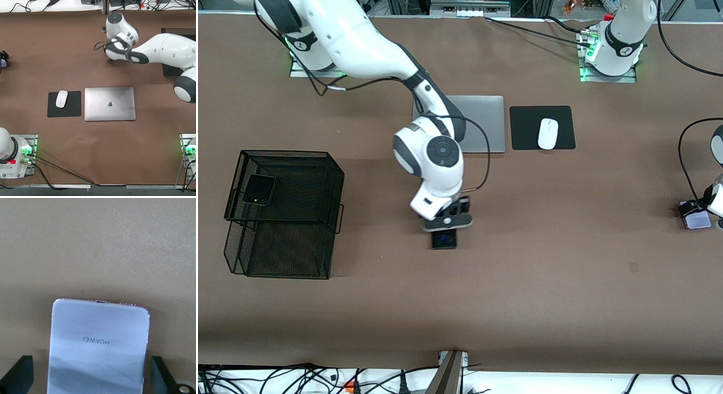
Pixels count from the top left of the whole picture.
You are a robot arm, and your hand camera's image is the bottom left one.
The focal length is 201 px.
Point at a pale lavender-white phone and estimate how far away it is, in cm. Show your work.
Location: (98, 349)
Edges: (49, 350), (144, 358)
Size in pixels = √((144 − 49)² + (358 − 350)²) = 95 px
Real size ≈ 7.1 cm
Distance from the camera = focal length × real size / size in pixels = 201 × 7.1 / 95 = 15.0 cm
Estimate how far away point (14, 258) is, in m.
0.170
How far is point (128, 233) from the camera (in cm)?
15.8
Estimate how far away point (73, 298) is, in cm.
16.6
